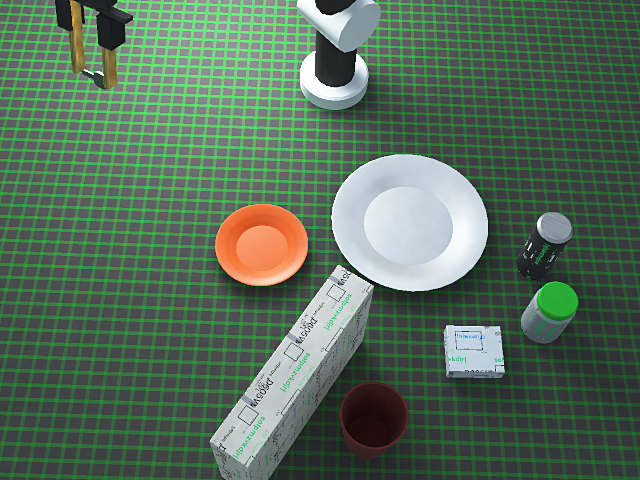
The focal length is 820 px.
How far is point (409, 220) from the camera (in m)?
1.351
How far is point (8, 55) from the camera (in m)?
1.492
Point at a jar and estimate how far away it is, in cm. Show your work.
Location: (549, 312)
Edge pixels: (532, 301), (567, 324)
Span in pixels = √((567 - 532)² + (324 - 301)²) = 42 px
Physical span ≈ 5.9 cm
Distance = focal length · physical span / span in pixels = 820 · 5.9 / 42 = 115.2 cm
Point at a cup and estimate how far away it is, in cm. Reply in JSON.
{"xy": [373, 419], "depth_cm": 119.4}
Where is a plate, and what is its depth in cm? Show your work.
Location: (409, 222)
Edge pixels: (332, 222), (487, 222)
Span in pixels = 487 - 332 = 155 px
Physical span ≈ 25.2 cm
Distance = focal length · physical span / span in pixels = 820 · 25.2 / 155 = 133.3 cm
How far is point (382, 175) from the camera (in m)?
1.381
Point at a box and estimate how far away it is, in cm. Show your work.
Location: (474, 352)
Edge pixels: (445, 352), (502, 352)
Span in pixels = 502 - 445 = 57 px
Physical span ≈ 8.5 cm
Distance = focal length · physical span / span in pixels = 820 · 8.5 / 57 = 122.3 cm
